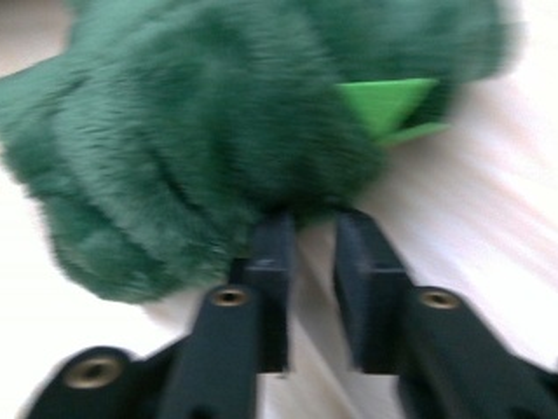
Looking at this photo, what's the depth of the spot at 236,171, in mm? The camera is 89 millimeters from the spot at 236,171.
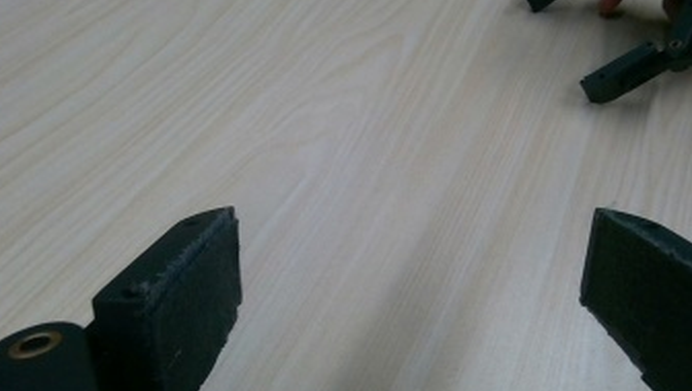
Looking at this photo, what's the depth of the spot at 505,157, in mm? The camera is 236 millimeters from the spot at 505,157.
